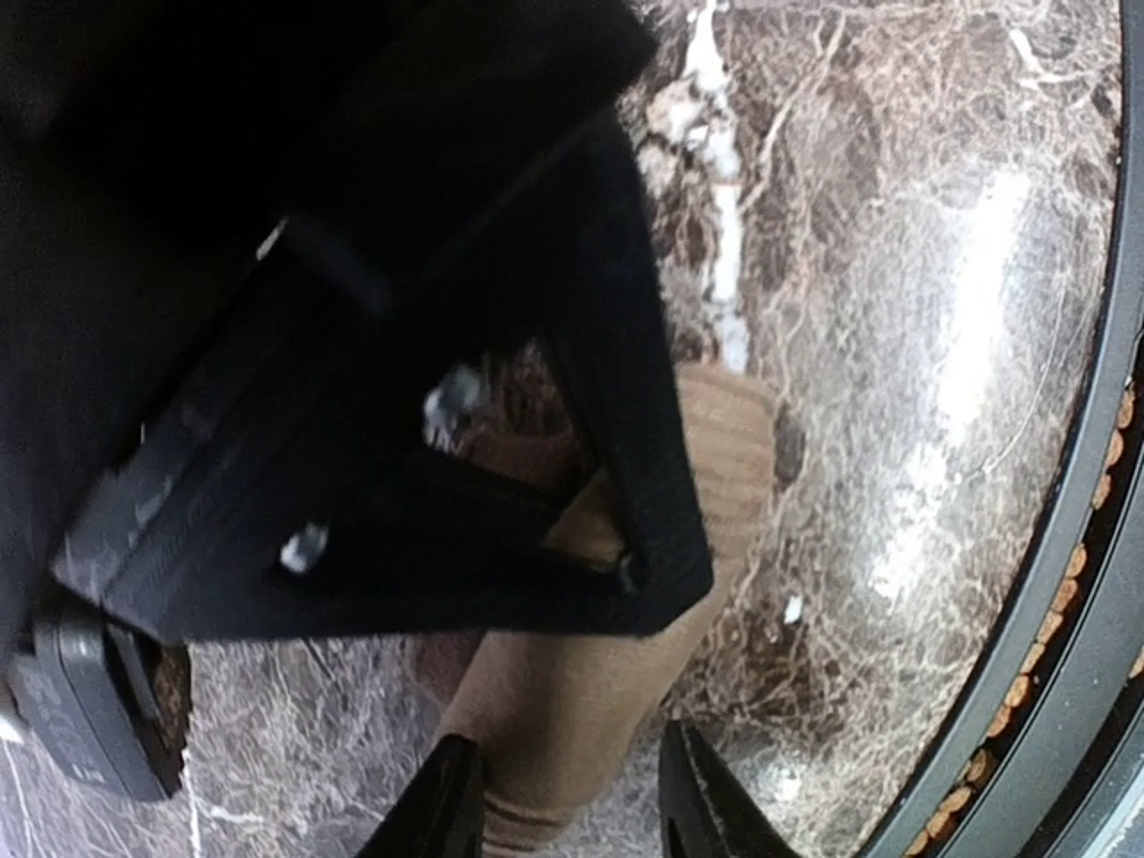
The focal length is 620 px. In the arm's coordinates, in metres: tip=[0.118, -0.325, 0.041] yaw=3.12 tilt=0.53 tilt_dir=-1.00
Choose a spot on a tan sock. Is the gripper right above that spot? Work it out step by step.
Tan sock: at (555, 706)
Where the gripper would land: (584, 730)
Offset right in the image ~ -0.005 m
Offset up in the image ~ 0.004 m
Image right, in the arm's axes = (cos(yaw), sin(yaw)) = (cos(3.12), sin(3.12)) = (-1.000, 0.022)
Image up, in the arm's axes = (-sin(yaw), cos(yaw)) = (-0.022, -1.000)
Move = offset right * image right + offset up * image up = -0.005 * (-1.000, 0.022) + 0.004 * (-0.022, -1.000) = (0.005, -0.004) m
Target = tip + move = (0.118, -0.325) + (0.005, -0.004) = (0.123, -0.329) m
Distance to move = sqrt(0.005**2 + (-0.004)**2) = 0.006 m
Lined up (within 0.02 m)? 0.006 < 0.02, so yes
